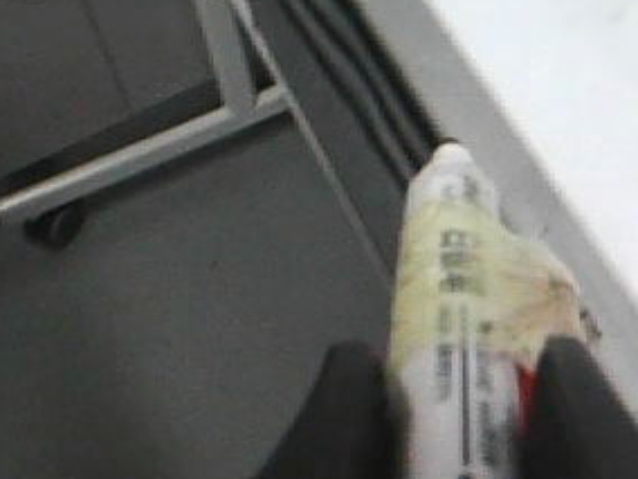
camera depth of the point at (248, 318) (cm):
130
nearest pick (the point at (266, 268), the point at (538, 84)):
point at (538, 84)
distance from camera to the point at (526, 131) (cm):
30
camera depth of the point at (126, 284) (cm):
134
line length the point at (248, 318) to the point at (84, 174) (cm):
26
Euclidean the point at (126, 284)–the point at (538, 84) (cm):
108
